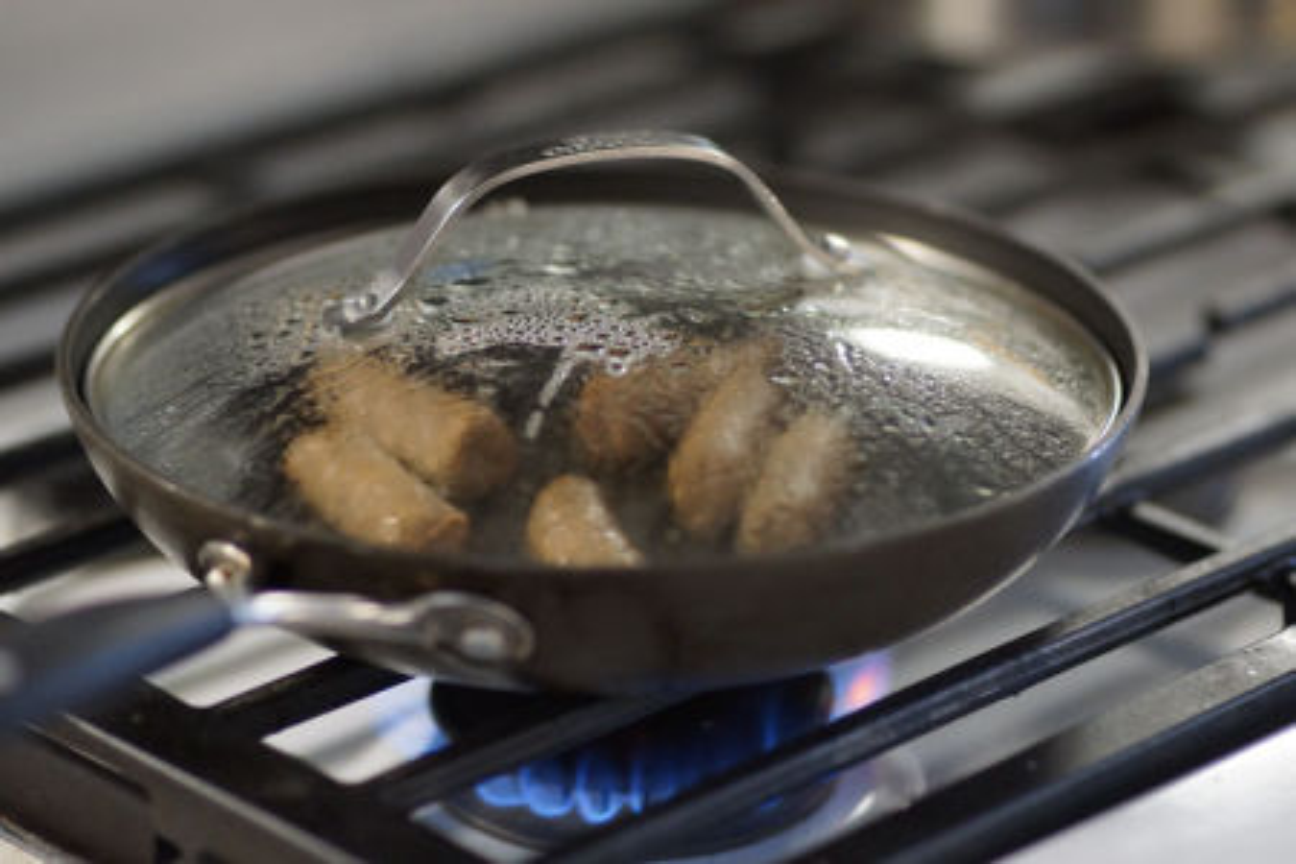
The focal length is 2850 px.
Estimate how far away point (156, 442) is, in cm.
64.9
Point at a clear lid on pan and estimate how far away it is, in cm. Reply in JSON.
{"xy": [606, 378], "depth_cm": 64.4}
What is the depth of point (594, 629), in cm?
58.3
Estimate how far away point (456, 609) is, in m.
0.570
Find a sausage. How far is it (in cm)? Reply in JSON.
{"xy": [419, 424], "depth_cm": 63.1}
